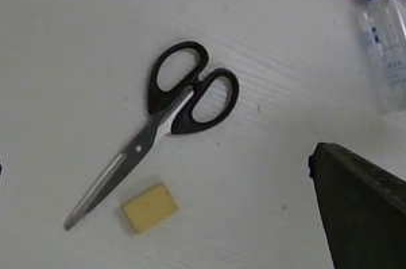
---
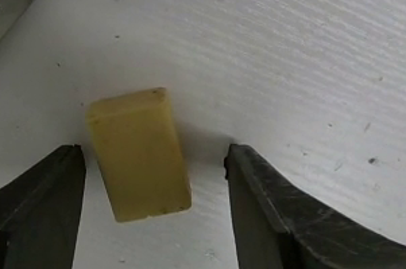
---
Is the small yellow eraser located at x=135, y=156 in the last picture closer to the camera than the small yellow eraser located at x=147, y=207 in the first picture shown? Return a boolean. true
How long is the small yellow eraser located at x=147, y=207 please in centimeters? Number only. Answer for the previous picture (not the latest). 3.4
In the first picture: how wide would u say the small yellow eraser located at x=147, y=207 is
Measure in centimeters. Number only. 2.2
